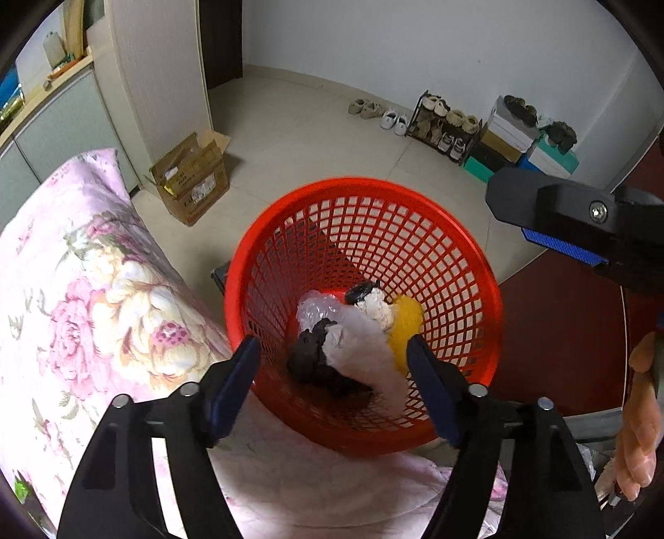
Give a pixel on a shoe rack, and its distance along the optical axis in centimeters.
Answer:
[444, 128], 123.0 centimeters

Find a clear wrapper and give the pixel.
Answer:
(317, 309)

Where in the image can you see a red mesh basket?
[457, 257]

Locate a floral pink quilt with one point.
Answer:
(91, 298)

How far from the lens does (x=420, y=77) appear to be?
118.6 centimetres

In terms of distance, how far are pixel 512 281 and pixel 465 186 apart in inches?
28.11

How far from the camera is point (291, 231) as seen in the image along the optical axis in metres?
0.210

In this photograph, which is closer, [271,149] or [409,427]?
[409,427]

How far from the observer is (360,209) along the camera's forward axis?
234mm

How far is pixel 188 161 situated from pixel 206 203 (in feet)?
0.726

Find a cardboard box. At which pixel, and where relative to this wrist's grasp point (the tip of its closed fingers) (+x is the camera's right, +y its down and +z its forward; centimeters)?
[195,178], offset (-50.2, -39.5, 67.0)

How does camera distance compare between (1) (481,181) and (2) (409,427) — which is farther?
(1) (481,181)

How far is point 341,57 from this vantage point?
1295 mm

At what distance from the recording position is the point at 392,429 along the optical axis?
0.142 m

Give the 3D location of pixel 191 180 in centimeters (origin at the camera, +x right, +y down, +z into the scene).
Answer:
(-51.1, -34.7, 79.3)

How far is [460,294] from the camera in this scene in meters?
0.214

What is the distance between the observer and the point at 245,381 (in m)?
0.091

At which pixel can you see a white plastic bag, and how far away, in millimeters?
(364, 353), 197 millimeters

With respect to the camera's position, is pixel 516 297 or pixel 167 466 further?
pixel 516 297

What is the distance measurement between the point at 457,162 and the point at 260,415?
64.96 inches

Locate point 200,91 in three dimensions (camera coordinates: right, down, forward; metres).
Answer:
(-0.500, -0.705, 0.690)

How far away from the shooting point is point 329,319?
0.793 feet

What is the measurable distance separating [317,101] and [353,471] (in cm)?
187.6
